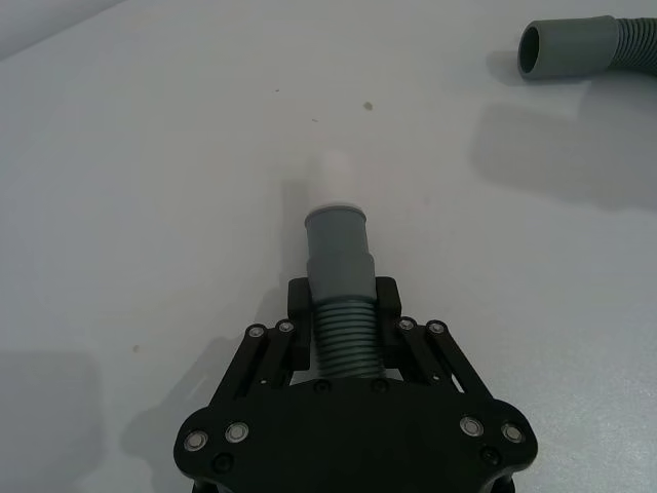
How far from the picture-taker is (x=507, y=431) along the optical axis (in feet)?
0.314

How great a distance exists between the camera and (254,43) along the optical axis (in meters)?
0.247

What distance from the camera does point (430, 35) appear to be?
23.9 cm

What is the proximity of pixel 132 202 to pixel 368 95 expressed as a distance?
0.136 m

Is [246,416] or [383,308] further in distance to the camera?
[383,308]

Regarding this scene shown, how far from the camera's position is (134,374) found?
164mm

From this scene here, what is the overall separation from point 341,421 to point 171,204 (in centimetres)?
14.3

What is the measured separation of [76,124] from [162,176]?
0.228 feet

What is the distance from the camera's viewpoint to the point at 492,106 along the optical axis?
213 millimetres

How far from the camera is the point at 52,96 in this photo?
0.238 meters

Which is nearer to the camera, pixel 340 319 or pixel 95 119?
pixel 340 319

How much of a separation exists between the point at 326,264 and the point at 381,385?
58mm

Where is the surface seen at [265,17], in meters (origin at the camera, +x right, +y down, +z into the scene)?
(-0.040, -0.148, 0.258)

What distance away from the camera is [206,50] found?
248 mm

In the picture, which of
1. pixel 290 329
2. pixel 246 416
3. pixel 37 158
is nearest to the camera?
pixel 246 416

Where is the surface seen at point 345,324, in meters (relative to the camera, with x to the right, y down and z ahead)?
(0.007, 0.028, 0.148)

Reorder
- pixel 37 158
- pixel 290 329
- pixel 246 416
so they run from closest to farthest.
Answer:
1. pixel 246 416
2. pixel 290 329
3. pixel 37 158

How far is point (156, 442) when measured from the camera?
0.501 ft

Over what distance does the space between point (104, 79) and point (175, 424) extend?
20.6cm

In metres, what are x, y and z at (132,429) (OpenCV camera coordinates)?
(-0.075, 0.070, 0.155)

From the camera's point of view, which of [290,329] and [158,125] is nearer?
[290,329]

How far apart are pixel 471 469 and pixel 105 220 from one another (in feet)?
0.618

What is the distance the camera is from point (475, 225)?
18.0 centimetres
